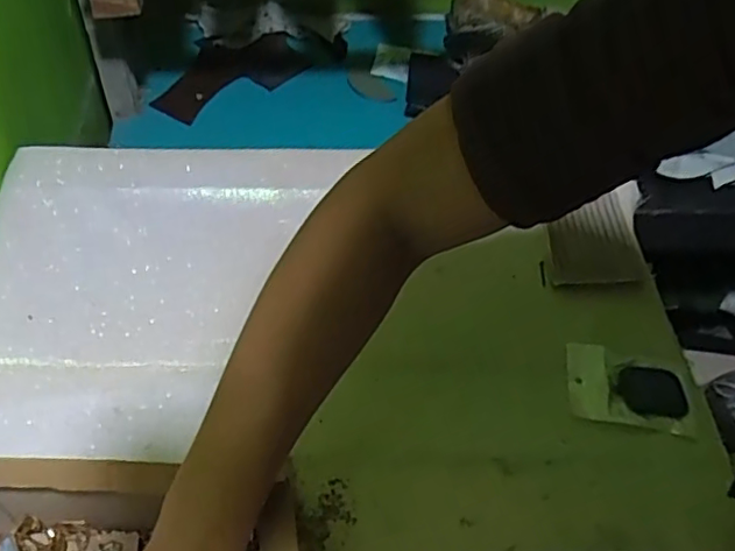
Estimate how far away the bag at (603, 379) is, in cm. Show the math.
Endpoints: (567, 379), (690, 399)
Physical size ≈ 10.0 cm
Apparent size = sqrt((690 - 567)^2 + (399 - 379)^2) = 125 px
Focal length ≈ 670 px
Depth = focal length * physical size / apparent size = 670 * 10.0 / 125 = 53.6 cm
